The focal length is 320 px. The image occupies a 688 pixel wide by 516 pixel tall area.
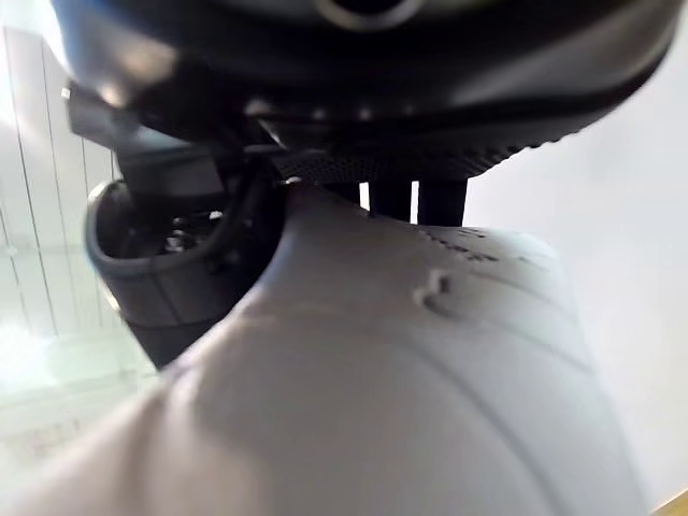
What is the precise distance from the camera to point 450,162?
55 millimetres

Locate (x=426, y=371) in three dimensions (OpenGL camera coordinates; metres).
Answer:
(0.011, -0.017, -0.050)

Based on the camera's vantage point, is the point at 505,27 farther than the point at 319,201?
No

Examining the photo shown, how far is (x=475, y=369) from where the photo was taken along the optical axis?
0.05 m

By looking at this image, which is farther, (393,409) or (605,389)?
(605,389)

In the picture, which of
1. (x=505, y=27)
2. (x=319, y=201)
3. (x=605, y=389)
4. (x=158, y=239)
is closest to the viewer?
(x=505, y=27)

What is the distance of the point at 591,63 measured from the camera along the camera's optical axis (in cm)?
3.7

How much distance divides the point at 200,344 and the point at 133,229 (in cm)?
2.2

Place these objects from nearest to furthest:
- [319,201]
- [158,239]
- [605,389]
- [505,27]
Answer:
[505,27] < [158,239] < [319,201] < [605,389]

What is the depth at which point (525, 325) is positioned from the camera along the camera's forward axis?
69 millimetres

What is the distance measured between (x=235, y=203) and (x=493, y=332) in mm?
52

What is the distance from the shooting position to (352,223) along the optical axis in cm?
7.1

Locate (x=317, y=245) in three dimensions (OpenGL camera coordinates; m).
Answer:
(-0.007, 0.003, -0.064)

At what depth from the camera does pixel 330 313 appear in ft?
0.18

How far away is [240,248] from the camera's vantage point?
0.05 m

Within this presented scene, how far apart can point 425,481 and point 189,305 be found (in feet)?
0.14

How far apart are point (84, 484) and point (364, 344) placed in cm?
4.3

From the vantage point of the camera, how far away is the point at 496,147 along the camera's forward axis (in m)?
0.05

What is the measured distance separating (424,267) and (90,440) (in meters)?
0.07

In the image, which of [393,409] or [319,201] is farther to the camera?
[319,201]

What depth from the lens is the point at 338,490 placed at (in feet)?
0.13

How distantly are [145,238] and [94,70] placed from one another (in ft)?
0.08

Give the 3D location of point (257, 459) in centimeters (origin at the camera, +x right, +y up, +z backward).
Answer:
(-1.2, -2.5, -4.1)
